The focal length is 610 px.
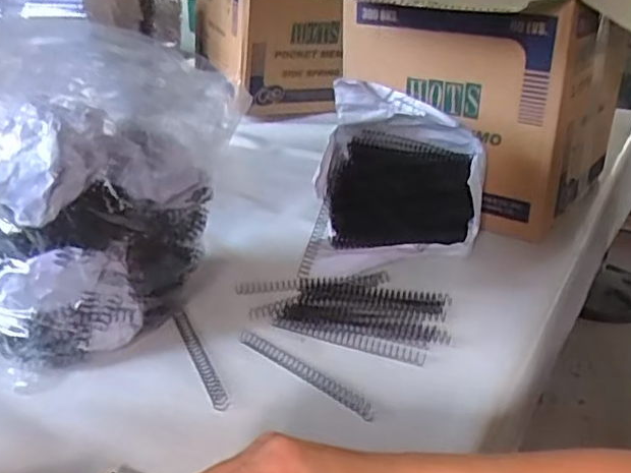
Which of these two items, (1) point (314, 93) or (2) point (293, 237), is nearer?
(2) point (293, 237)

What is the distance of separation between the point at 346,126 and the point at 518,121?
0.200 metres

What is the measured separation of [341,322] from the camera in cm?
59.9

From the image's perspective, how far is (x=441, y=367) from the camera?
542mm

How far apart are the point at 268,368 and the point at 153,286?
0.128 m

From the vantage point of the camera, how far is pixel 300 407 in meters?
0.506

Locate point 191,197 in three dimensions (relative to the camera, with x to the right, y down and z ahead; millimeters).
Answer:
(-115, -37, 580)

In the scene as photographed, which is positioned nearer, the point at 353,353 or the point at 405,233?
the point at 353,353

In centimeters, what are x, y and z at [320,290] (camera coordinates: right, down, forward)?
(0.5, 5.6, 63.9)

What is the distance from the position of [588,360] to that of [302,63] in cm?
112.6

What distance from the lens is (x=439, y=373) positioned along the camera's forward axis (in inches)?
21.08

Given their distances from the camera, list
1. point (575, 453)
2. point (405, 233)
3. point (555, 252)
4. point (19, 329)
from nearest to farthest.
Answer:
point (575, 453) → point (19, 329) → point (405, 233) → point (555, 252)

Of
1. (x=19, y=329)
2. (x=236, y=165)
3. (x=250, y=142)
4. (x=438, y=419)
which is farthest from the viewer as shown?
(x=250, y=142)

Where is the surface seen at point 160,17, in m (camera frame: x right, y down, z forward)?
(-0.331, -0.469, 1.314)

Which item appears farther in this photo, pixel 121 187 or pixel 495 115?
pixel 495 115

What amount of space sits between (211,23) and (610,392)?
135.4 cm

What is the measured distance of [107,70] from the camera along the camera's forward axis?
1.896ft

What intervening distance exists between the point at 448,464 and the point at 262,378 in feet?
0.760

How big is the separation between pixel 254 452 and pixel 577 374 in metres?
1.521

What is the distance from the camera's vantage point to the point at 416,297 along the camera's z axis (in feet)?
2.074

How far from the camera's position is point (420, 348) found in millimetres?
563

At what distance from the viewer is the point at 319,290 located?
0.639m

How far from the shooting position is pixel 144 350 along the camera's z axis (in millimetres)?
573
